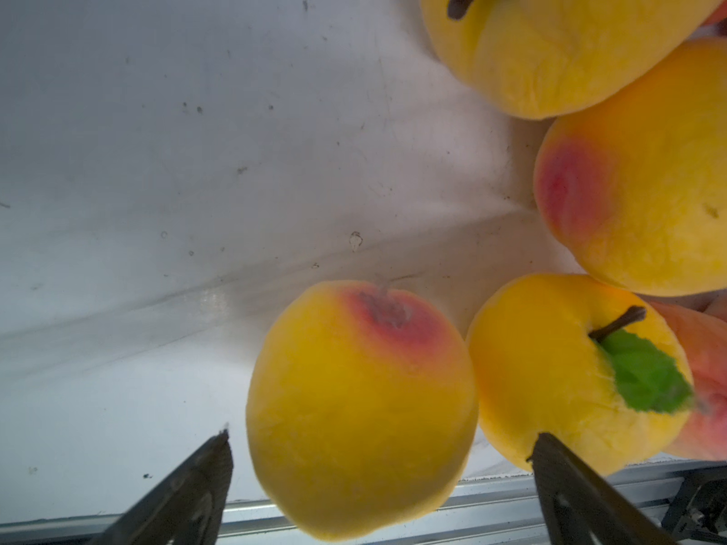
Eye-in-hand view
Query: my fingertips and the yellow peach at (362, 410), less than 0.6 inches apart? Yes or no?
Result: No
